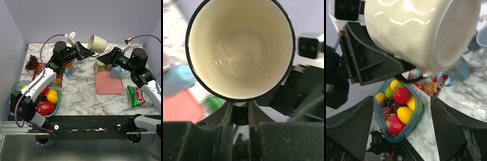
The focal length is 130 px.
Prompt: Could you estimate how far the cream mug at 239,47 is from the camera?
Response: 14.7 cm.

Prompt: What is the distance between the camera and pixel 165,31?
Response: 55.9 cm.

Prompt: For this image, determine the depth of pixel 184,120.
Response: 47.1 cm.

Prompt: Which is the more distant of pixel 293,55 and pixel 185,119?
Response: Pixel 185,119.

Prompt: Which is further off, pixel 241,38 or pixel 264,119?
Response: Pixel 241,38.

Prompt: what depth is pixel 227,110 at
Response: 9.8 cm.

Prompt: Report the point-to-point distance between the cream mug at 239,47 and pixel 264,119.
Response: 9.2 cm.

